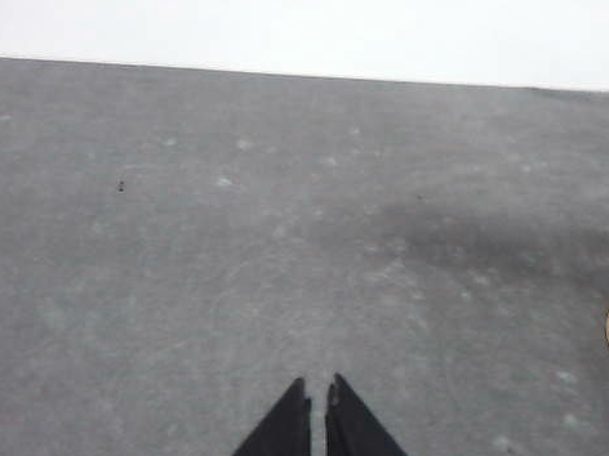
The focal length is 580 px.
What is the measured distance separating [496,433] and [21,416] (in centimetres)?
22.7

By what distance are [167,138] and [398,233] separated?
0.767 ft

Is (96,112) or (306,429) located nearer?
(306,429)

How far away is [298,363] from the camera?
1.029 feet

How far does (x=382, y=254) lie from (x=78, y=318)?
20.1 cm

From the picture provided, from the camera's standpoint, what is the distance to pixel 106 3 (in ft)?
2.110

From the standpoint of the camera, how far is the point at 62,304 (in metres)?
0.339

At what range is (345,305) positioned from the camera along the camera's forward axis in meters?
0.358

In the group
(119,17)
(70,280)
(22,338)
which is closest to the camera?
(22,338)

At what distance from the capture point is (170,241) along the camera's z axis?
401 millimetres

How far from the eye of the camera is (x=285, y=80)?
0.694 m

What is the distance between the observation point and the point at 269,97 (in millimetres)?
644

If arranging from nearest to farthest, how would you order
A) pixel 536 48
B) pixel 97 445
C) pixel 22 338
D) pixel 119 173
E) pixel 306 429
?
pixel 306 429 < pixel 97 445 < pixel 22 338 < pixel 119 173 < pixel 536 48

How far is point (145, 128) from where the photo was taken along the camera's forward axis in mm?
550

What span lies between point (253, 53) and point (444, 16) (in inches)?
8.79

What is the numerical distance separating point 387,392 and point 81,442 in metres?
0.149

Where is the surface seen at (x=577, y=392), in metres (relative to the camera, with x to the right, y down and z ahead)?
(0.148, 0.090, 0.313)

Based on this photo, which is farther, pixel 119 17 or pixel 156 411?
pixel 119 17

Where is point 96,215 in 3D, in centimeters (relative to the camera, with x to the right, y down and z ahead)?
(-14.7, -0.8, 42.0)

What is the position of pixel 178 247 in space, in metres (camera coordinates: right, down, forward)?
(-0.084, 0.014, 0.395)

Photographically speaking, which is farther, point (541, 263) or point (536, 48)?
point (536, 48)

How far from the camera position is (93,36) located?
662 mm

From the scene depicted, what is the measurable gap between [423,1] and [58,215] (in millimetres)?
469
